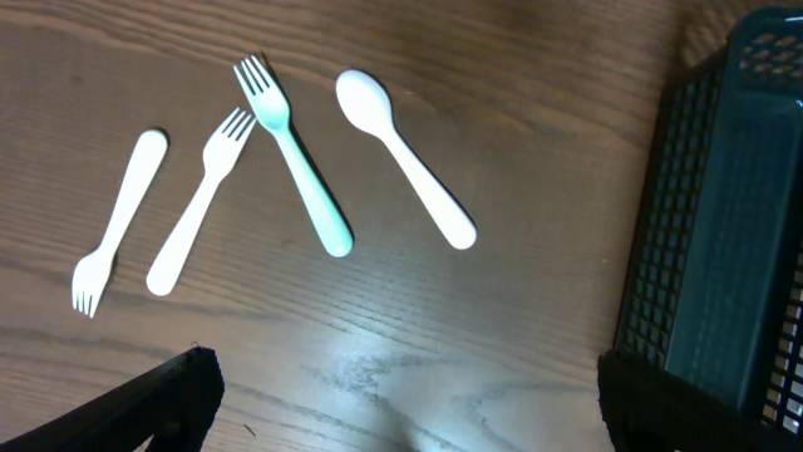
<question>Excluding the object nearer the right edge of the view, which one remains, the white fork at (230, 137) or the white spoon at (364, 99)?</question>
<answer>the white fork</answer>
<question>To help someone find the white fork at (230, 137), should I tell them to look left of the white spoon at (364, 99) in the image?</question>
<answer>yes</answer>
